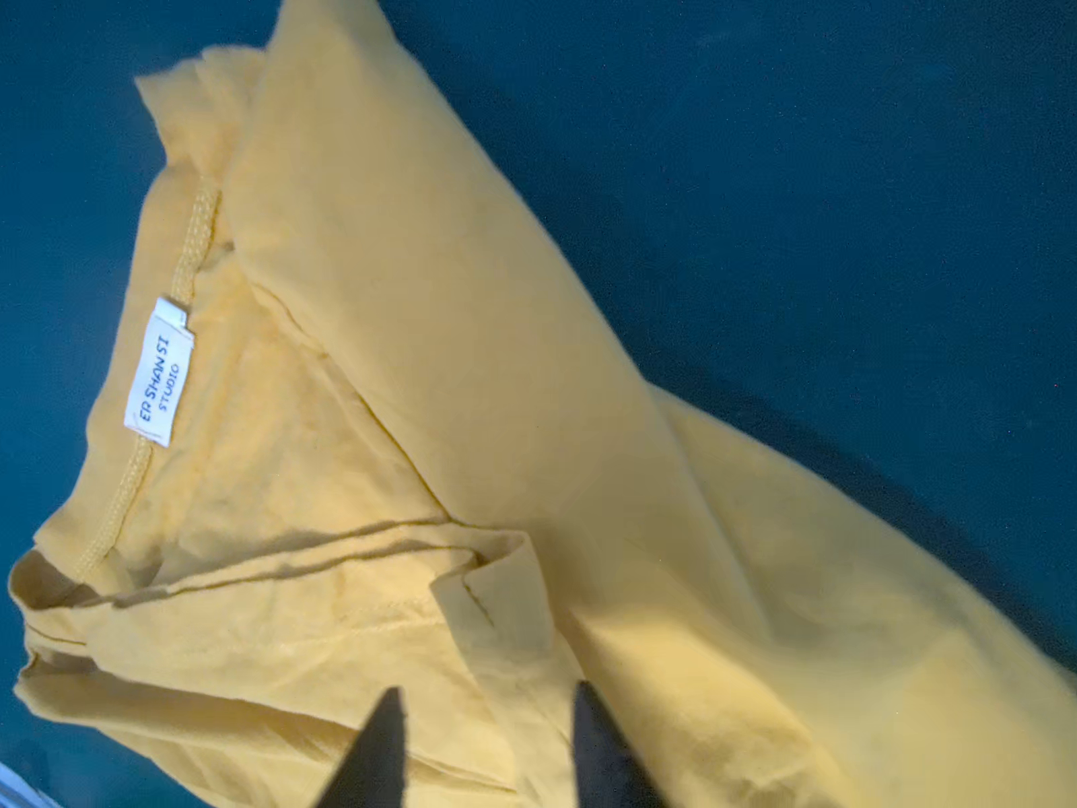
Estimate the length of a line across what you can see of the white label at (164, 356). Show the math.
Physical size ≈ 4.4 cm
Opposite edges: (144, 436), (177, 307)
Size in the image = sqrt((177 - 144)^2 + (436 - 307)^2) = 133 px
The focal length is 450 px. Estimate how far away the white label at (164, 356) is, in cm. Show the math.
Depth = focal length * physical size / size in the image = 450 * 4.4 / 133 = 14.9 cm
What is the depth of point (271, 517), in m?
0.149
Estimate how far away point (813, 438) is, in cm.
11.7
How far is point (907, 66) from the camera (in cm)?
9.8
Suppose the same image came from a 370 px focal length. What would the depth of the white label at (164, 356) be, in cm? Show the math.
Depth = focal length * physical size / size in the image = 370 * 4.4 / 133 = 12.2 cm
